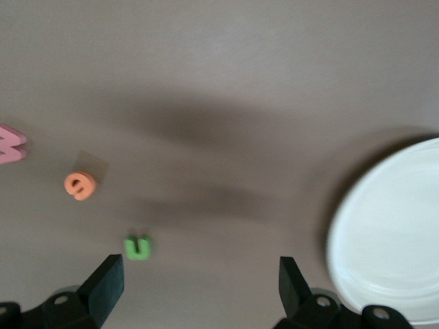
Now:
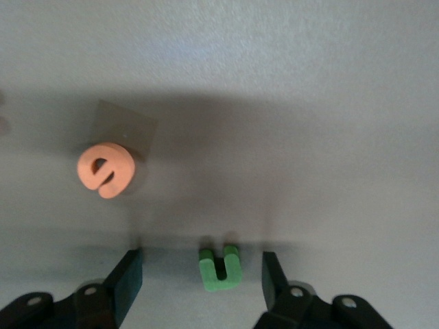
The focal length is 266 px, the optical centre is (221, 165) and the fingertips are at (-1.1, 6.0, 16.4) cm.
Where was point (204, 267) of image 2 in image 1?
[128, 245]
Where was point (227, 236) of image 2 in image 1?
[144, 229]
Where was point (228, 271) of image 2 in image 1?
[142, 249]
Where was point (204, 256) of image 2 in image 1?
[129, 238]
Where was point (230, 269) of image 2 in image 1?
[143, 249]
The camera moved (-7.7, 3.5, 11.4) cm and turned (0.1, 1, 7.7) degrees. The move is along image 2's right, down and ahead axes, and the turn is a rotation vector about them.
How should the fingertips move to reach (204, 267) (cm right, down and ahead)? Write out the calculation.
In image 1: (128, 245)
Lens distortion: small
Corrected for the turn = (128, 245) rotated by (-0.1, -1, -7.7) degrees = (134, 258)
Parallax in x = 134 - 204 = -70 px
Pixels from centre = 134 - 221 = -87 px
Depth = (focal length × move right - pixels from centre × move ahead) / parallax = (266 × (-7.7) - (-87) × 11.4) / (-70) = (-2048.2 - (-991.8)) / (-70) = -1056.4 / (-70) = 15.1 cm
Right of the camera = (x - centre x) × depth / focal length = (204 - 221) × 15.1 / 266 = -1.0 cm
Down from the camera = (y - centre y) × depth / focal length = (267 - 165) × 15.1 / 266 = 5.8 cm
Offset = (right, down, depth) - fingertips = (-1.0, 5.8, 15.1) - (-1.1, 6.0, 16.4) = (0.1, -0.2, -1.3) cm
Is that point where the fingertips would close? yes
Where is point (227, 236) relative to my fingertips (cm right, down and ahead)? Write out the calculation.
In image 1: (144, 229)
Lens distortion: small
Corrected for the turn = (144, 229) rotated by (-0.1, -1, -7.7) degrees = (148, 240)
Parallax in x = 148 - 227 = -79 px
Pixels from centre = 148 - 221 = -73 px
Depth = (focal length × move right - pixels from centre × move ahead) / parallax = (266 × (-7.7) - (-73) × 11.4) / (-79) = (-2048.2 - (-832.2)) / (-79) = -1216 / (-79) = 15.4 cm
Right of the camera = (x - centre x) × depth / focal length = (227 - 221) × 15.4 / 266 = 0.3 cm
Down from the camera = (y - centre y) × depth / focal length = (236 - 165) × 15.4 / 266 = 4.1 cm
Offset = (right, down, depth) - fingertips = (0.3, 4.1, 15.4) - (-1.1, 6.0, 16.4) = (1.4, -1.9, -1.0) cm
Is that point where the fingertips would close? no
